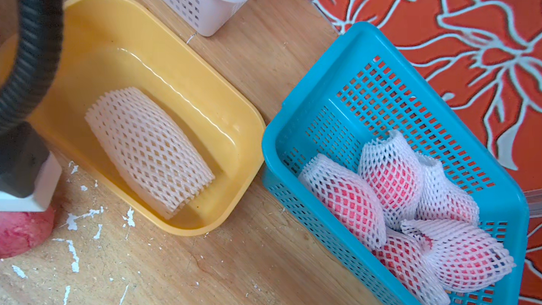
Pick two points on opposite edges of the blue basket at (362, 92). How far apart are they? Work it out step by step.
Real size ~ 34.9 cm
Edge pixels: (297, 85), (518, 300)
Size in the image = sqrt((518 - 297)**2 + (300 - 85)**2) = 308 px
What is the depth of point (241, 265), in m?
0.311
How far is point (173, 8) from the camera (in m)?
0.353
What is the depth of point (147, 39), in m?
0.296
